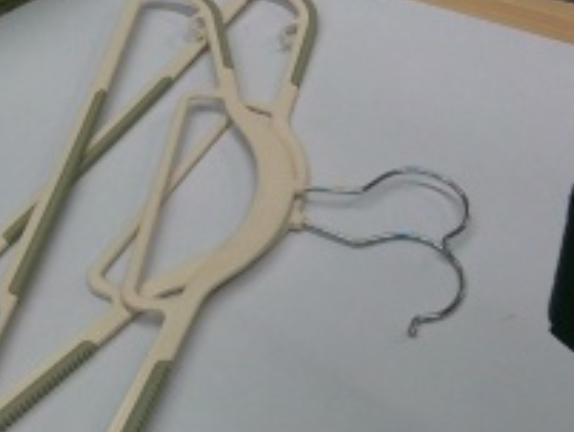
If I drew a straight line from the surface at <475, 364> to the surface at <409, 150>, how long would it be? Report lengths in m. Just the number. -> 0.126
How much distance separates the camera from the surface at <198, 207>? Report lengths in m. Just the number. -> 0.309
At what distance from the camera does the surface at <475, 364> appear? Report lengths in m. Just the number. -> 0.253
